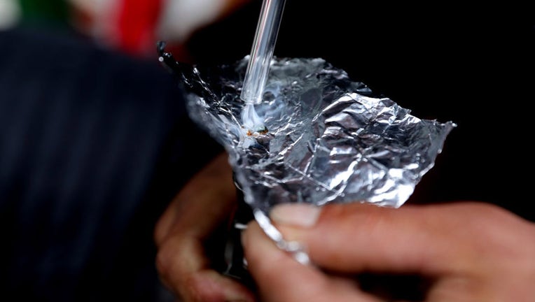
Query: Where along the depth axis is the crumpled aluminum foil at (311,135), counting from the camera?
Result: 23.0cm
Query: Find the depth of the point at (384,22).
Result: 28.2cm
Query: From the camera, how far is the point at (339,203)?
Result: 22.2cm
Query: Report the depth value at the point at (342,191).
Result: 22.3cm
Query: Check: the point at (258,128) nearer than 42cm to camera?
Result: yes
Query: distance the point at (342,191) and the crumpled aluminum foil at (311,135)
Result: 1.9cm
